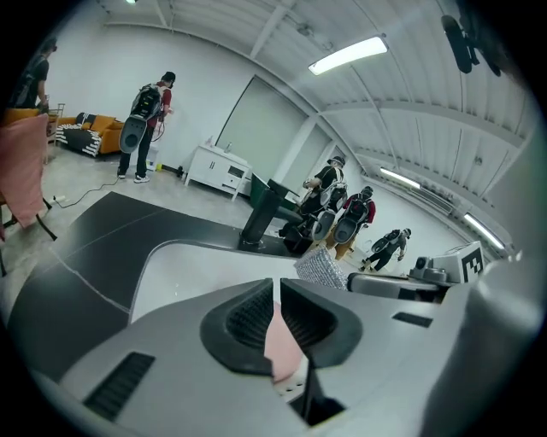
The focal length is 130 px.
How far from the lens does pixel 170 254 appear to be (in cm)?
19.8

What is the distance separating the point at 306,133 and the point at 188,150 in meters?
2.560

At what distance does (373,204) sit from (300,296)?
2.331 metres

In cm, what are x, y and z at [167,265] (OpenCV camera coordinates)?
(-18.6, 8.4, 17.8)

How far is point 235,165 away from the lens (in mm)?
2100

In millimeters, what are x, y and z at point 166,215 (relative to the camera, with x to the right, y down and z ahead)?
(-253, -5, 251)

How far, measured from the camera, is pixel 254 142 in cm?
252.6

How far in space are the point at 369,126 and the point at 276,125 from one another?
1.988 metres

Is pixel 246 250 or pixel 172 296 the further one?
pixel 246 250

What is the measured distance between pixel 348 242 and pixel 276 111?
118.48 inches

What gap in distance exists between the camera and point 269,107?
2226 millimetres

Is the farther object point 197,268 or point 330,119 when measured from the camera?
point 330,119

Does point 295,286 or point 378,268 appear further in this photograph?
point 378,268

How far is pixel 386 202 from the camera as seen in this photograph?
3.364m

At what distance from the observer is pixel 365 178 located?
12.672ft

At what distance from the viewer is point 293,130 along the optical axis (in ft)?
8.715

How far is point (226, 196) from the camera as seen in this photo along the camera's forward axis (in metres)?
2.394

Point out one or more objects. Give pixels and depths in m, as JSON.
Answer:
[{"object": "scrubber", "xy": [320, 269], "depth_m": 0.144}]
